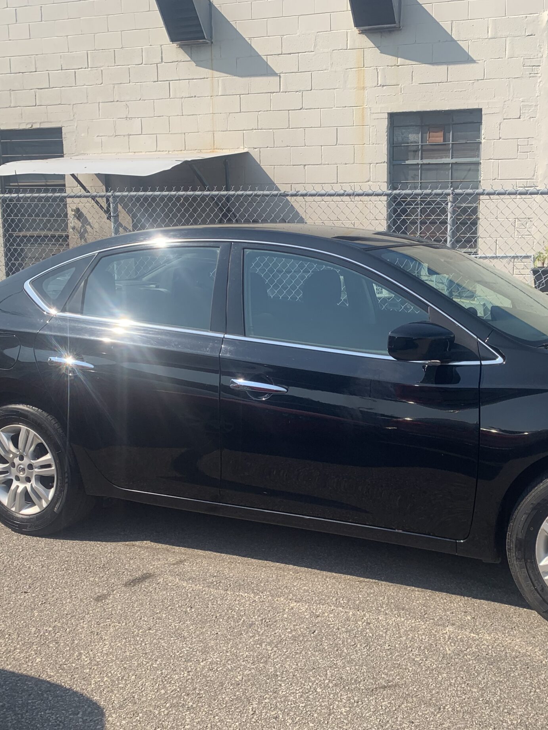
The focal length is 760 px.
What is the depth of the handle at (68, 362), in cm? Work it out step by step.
Edges: (48, 357), (94, 367)
Actual size ≈ 21.5 cm
Apparent size = √((94 - 48)² + (367 - 357)²) = 47 px
Distance from the camera = focal length × actual size / apparent size = 760 × 21.5 / 47 = 347.7 cm
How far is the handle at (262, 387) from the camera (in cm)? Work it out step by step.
Edges: (229, 382), (286, 392)
Actual size ≈ 23.7 cm
Apparent size = √((286 - 229)² + (392 - 382)²) = 58 px
Distance from the camera = focal length × actual size / apparent size = 760 × 23.7 / 58 = 310.6 cm
